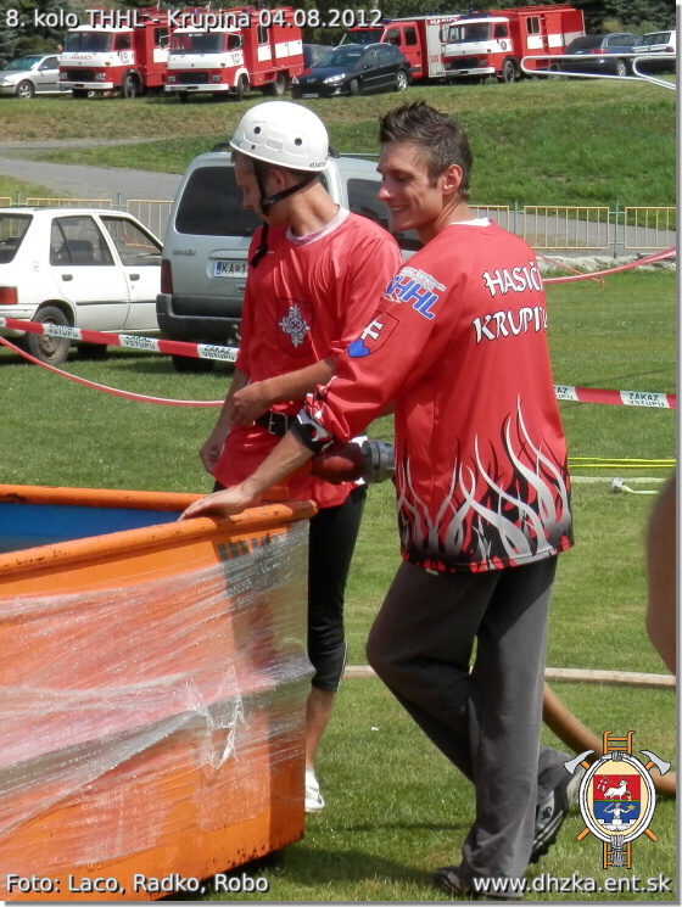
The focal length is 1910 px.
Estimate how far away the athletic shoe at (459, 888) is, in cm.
431.5
